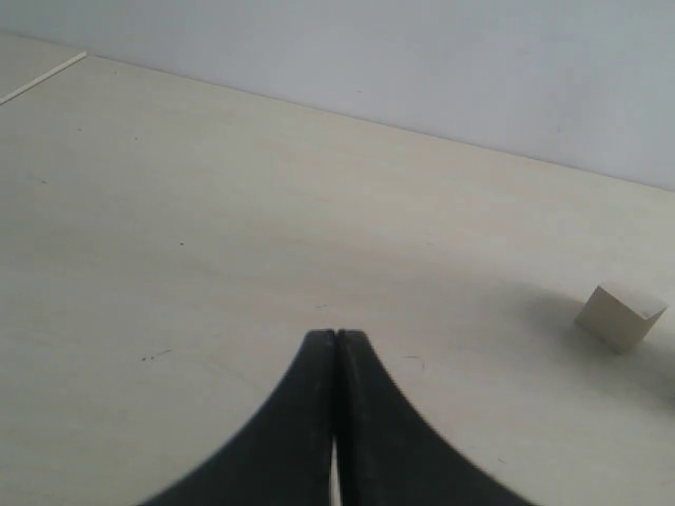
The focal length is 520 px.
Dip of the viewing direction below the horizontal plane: 38°
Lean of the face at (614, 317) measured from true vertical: 2°
